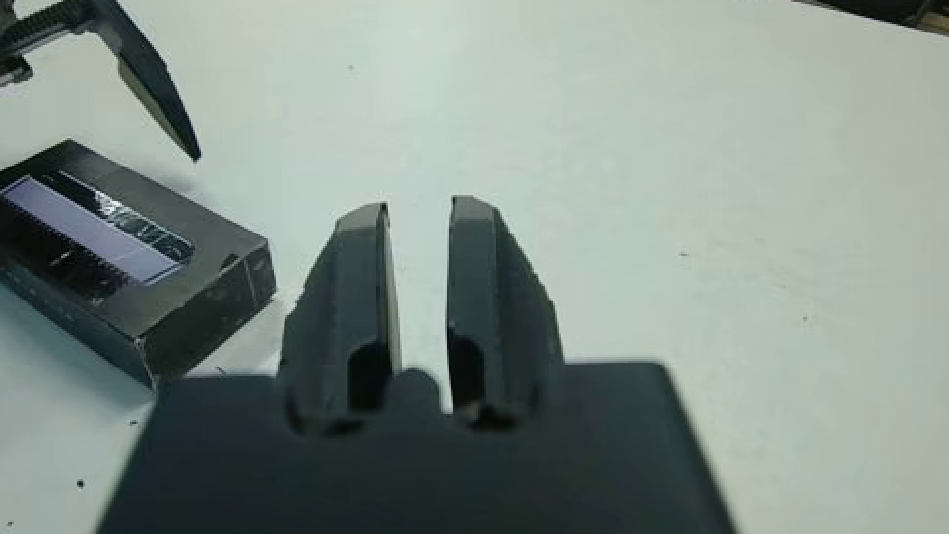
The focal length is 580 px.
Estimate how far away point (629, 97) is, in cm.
36.5
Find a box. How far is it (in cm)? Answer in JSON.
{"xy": [134, 267], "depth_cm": 19.5}
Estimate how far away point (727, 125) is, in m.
0.343
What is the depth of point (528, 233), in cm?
25.2
